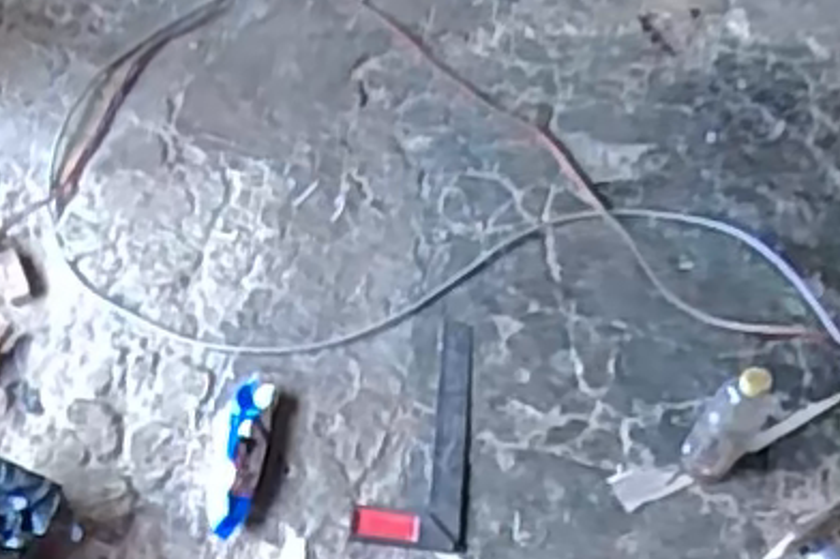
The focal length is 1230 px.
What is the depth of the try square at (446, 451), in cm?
143.8
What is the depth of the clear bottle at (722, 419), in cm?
133.7
